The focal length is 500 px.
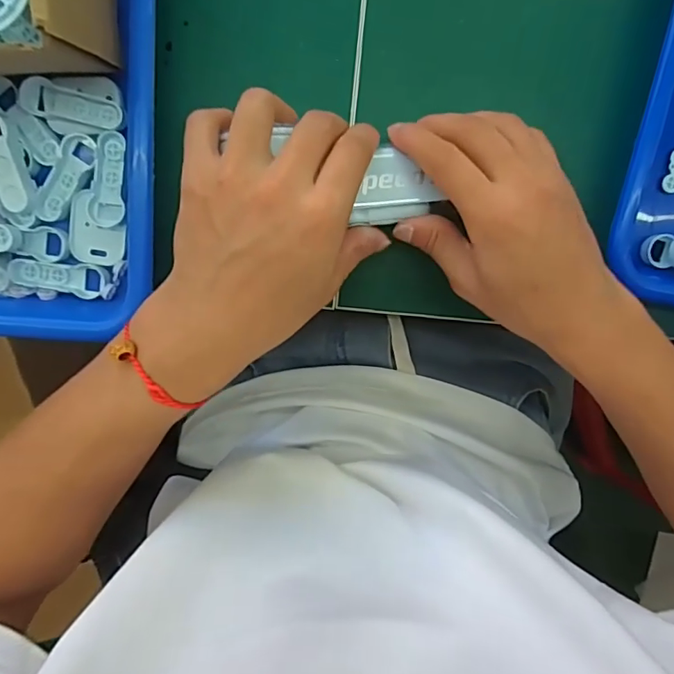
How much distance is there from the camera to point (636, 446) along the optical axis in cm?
26.5

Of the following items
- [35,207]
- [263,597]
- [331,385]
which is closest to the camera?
[263,597]

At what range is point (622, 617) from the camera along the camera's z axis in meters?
0.24

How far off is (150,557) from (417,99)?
0.27m

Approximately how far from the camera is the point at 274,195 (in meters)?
0.21

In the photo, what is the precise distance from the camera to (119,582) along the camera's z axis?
0.22m

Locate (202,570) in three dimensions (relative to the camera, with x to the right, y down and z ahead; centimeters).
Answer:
(-5.9, 10.4, 23.4)

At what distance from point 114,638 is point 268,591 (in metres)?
0.06

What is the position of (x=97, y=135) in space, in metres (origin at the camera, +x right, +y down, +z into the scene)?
(-0.127, -0.108, 0.275)

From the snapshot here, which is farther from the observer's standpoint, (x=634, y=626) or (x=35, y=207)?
(x=35, y=207)

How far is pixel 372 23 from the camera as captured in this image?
269 mm

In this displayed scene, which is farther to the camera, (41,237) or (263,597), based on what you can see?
(41,237)

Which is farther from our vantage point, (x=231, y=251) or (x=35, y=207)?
(x=35, y=207)

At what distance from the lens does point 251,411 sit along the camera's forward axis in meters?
0.38

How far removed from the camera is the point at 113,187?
0.927ft

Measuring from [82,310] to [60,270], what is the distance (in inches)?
0.98

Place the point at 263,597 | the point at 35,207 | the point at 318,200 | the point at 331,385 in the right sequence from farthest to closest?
1. the point at 331,385
2. the point at 35,207
3. the point at 263,597
4. the point at 318,200

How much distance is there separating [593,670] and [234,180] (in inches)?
9.63

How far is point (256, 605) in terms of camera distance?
0.753ft

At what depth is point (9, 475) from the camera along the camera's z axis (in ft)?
0.81

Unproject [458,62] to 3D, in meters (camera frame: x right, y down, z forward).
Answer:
(0.071, -0.160, 0.280)

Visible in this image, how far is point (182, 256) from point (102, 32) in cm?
11.6

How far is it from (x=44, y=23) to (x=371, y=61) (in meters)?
0.15
